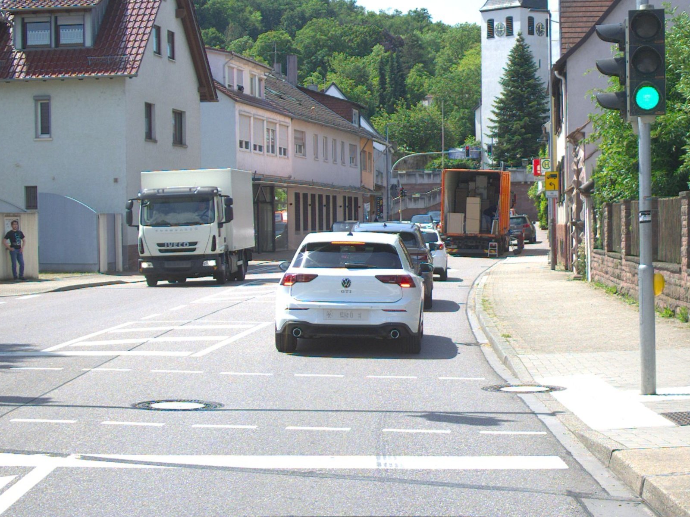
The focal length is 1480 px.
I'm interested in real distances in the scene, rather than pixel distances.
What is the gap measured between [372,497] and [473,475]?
1.02 m

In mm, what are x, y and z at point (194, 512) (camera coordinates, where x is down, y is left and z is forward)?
(1336, 795, 7830)

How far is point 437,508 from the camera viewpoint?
8.01m

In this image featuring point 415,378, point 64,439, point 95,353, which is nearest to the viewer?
point 64,439

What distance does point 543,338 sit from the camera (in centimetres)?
1904

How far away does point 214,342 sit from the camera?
60.7 ft

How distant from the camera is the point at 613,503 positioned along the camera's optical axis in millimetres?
8217

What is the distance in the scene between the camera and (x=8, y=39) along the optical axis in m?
53.2

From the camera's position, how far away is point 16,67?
51870 millimetres

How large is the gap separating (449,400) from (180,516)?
547 cm

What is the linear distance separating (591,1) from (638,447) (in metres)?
60.3

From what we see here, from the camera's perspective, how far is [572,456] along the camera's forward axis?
982cm

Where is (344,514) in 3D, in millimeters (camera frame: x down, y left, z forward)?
(1351, 3, 7848)

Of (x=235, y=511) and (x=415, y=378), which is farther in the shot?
(x=415, y=378)

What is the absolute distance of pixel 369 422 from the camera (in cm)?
1140

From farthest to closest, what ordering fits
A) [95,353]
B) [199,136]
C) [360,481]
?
[199,136] → [95,353] → [360,481]

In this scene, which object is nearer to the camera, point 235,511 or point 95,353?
point 235,511

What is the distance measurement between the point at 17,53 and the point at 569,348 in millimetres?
38733

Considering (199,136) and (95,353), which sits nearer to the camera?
(95,353)

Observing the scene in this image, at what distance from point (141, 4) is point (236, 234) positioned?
16.8 metres

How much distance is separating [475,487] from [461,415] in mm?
3247

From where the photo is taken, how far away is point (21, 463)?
934cm

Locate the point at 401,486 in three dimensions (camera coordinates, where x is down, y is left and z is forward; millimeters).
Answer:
(1329, -331, 8667)
